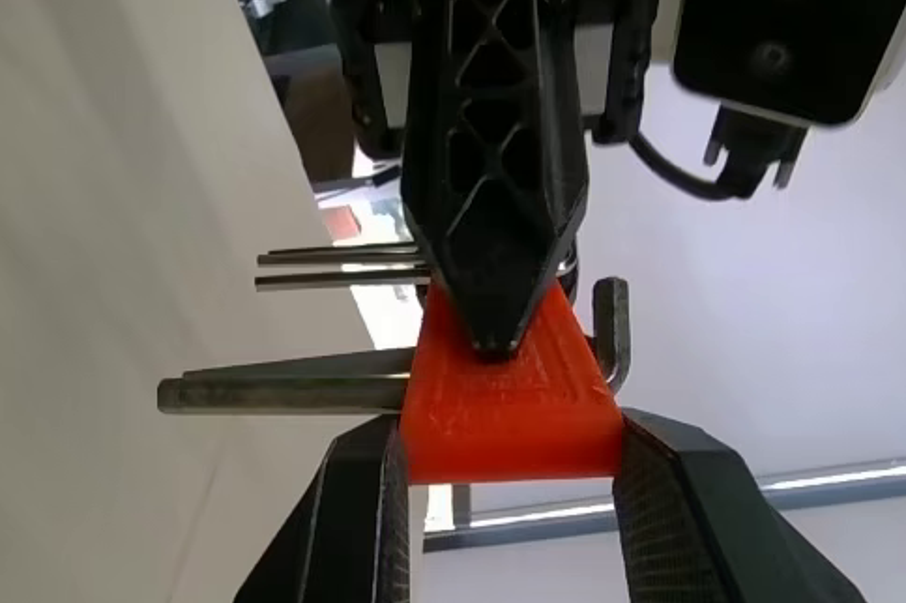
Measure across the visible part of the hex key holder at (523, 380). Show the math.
Actual size ≈ 2.6 cm
Edge pixels: (406, 386), (603, 377)
Apparent size = √((603 - 406)² + (386 - 377)²) = 197 px
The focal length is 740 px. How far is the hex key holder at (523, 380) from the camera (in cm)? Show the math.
Depth = focal length · actual size / apparent size = 740 · 2.6 / 197 = 9.8 cm
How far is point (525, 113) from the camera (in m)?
0.100
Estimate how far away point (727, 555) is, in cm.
6.4
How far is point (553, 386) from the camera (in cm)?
9.7
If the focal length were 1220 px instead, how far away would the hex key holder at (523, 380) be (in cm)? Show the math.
Depth = focal length · actual size / apparent size = 1220 · 2.6 / 197 = 16.1 cm
